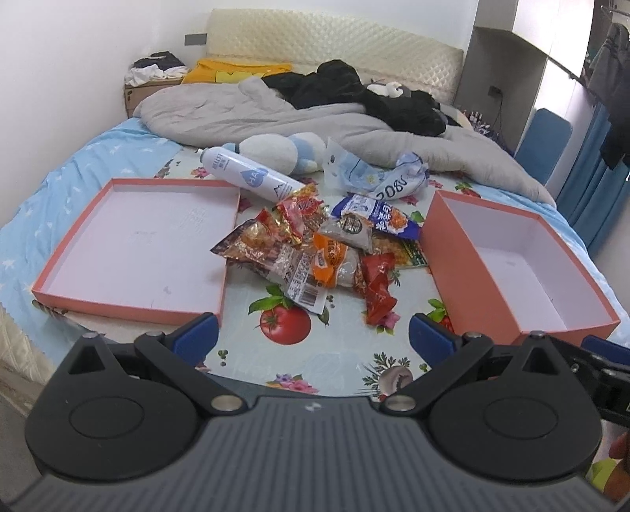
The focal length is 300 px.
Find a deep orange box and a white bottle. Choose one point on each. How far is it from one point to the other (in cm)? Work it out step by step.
Deep orange box: at (506, 274), depth ≈ 53.0 cm
White bottle: at (232, 167), depth ≈ 53.6 cm
Offset in the image plane ≈ 60.5 cm
Depth offset = 53.6 − 53.0 = 0.6 cm
Straight-line distance = √(offset in the image plane² + depth offset²) = √(60.5² + 0.6²) = 60.5 cm
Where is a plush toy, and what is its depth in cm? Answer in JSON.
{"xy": [294, 155], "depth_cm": 61.7}
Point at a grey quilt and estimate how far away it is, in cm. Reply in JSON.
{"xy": [193, 114], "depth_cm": 88.9}
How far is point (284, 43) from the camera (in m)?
1.62
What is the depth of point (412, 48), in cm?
162.4
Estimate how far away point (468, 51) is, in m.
1.59
